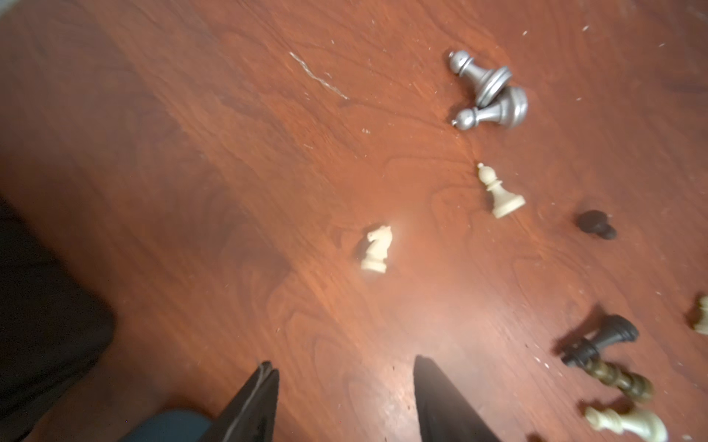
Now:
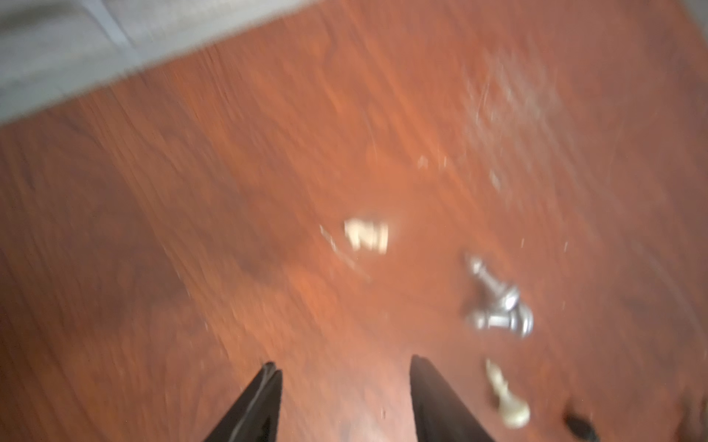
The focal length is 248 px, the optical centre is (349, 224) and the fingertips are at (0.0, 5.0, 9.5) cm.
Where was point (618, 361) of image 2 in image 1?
[651, 157]
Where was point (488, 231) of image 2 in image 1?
[481, 29]
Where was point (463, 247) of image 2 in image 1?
[448, 50]
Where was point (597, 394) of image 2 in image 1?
[620, 193]
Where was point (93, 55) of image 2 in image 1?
out of view
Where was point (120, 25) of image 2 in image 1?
out of view
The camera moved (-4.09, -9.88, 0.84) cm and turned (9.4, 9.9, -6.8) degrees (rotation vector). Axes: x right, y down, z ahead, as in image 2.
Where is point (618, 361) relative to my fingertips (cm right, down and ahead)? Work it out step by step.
In image 1: (651, 157)
Lens distortion: small, but non-square pixels can throw off triangulation
Estimated depth: about 21.0 cm
Right of the camera: about 22.9 cm
Down from the camera: about 10.9 cm
Offset = (right, down, depth) - fingertips = (22.9, 10.9, 21.0) - (0.0, 5.0, 9.5) = (22.9, 5.9, 11.5) cm
Between the fingers? no
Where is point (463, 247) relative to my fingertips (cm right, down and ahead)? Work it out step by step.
In image 1: (448, 50)
Lens distortion: small, but non-square pixels can throw off triangulation
Estimated depth: about 20.4 cm
Right of the camera = (x - centre x) * depth / focal length = (463 - 349) * 20.4 / 248 = 9.4 cm
Down from the camera = (y - centre y) * depth / focal length = (247 - 224) * 20.4 / 248 = 1.9 cm
Offset = (right, down, depth) - fingertips = (9.4, 1.9, 20.4) - (0.0, 5.0, 9.5) = (9.4, -3.1, 10.9) cm
Between the fingers? no
